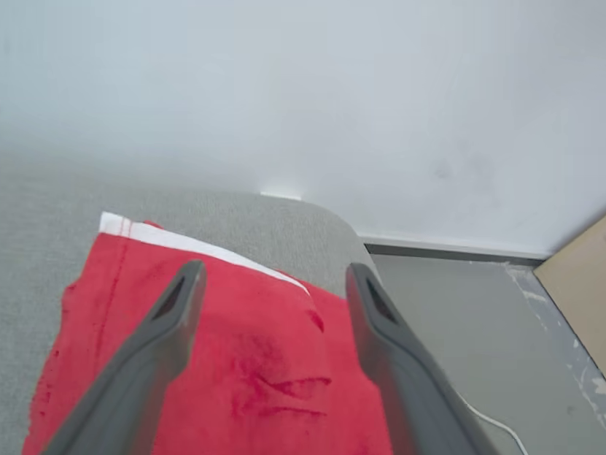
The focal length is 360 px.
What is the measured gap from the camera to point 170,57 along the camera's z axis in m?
0.450

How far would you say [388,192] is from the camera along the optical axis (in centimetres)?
73.0

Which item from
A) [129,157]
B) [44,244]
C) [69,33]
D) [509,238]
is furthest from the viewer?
[509,238]

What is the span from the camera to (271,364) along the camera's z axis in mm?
222

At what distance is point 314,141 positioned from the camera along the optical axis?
1.963ft

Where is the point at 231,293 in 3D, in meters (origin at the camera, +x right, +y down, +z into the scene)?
(-0.046, 0.043, 0.232)

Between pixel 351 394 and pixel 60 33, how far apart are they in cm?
50.2

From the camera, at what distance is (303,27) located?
1.472 feet

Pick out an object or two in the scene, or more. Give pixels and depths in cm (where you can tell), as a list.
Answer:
- thin white cable (515,436)
- grey floor (469,324)
- garment (259,369): 22.2 cm

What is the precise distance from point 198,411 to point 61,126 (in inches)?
19.41

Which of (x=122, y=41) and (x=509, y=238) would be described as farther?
(x=509, y=238)

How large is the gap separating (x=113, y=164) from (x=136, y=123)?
0.324 feet

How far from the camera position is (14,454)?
0.592 feet

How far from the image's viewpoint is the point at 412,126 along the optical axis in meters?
0.605

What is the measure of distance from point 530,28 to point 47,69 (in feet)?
2.124

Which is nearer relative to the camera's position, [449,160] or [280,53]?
[280,53]

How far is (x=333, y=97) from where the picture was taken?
536 millimetres

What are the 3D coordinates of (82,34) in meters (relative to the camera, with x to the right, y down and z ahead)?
(-0.268, -0.235, 0.410)
